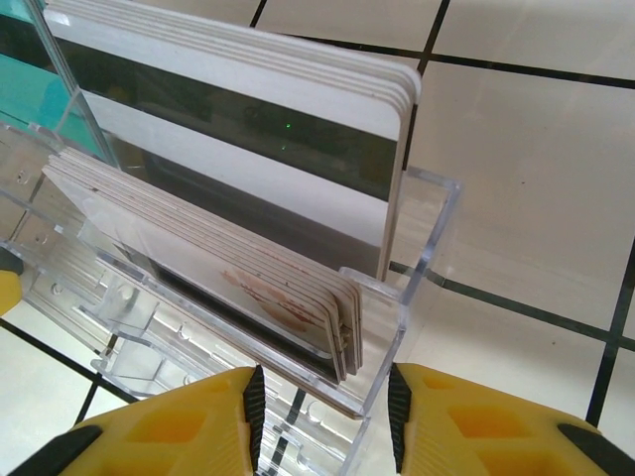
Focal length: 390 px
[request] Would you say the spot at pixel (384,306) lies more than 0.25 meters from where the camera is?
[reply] No
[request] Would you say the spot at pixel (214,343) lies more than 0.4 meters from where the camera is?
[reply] No
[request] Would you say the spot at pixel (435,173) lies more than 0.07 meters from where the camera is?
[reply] Yes
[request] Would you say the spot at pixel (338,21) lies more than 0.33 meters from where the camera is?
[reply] No
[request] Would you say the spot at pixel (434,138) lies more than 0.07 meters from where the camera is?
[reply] Yes
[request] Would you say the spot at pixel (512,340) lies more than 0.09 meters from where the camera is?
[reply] Yes
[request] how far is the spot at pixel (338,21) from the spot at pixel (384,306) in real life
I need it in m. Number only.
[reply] 0.149
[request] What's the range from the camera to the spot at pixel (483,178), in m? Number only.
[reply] 0.164
